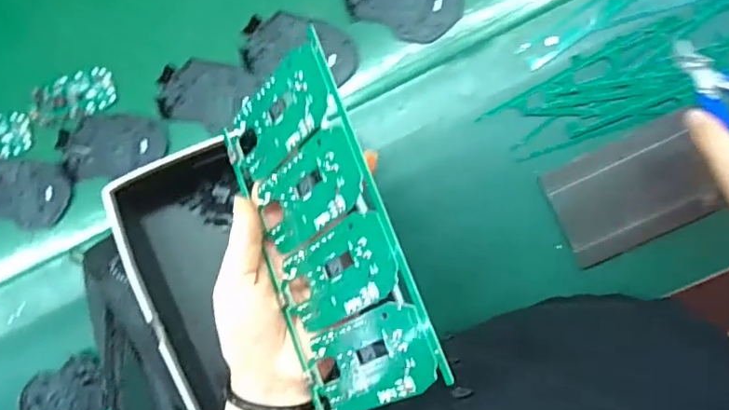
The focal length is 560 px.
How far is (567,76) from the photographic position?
52.3cm

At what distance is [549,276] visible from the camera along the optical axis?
53.7cm

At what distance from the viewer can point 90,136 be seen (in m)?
0.62

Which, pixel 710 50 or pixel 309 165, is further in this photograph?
pixel 710 50

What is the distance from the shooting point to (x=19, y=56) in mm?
656

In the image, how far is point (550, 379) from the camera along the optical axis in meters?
0.32

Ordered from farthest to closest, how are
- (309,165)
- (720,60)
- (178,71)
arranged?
1. (178,71)
2. (720,60)
3. (309,165)

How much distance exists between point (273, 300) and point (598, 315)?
0.910ft

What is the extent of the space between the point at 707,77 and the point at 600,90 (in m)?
0.10

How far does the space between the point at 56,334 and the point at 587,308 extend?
21.31 inches

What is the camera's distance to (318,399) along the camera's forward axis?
322mm

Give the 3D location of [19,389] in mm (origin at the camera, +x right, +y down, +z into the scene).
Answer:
(-376, 204, 629)

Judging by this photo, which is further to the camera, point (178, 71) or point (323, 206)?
point (178, 71)

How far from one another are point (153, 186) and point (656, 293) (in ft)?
1.56

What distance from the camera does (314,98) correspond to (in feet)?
0.98

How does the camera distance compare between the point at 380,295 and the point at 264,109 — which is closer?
the point at 380,295

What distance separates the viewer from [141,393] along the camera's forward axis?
21.24 inches

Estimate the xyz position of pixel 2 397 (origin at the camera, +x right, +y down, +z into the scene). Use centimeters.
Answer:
(-39.4, 21.2, 63.0)

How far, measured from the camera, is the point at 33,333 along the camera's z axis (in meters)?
0.62

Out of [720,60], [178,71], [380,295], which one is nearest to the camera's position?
[380,295]

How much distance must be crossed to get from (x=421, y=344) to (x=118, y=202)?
1.050 ft

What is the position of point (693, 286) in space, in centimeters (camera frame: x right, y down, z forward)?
(31.3, 7.7, 50.8)

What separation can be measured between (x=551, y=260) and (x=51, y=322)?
0.53 m
